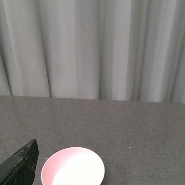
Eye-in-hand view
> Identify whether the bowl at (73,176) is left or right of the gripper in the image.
left
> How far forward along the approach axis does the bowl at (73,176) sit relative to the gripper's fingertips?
around 21.5 centimetres
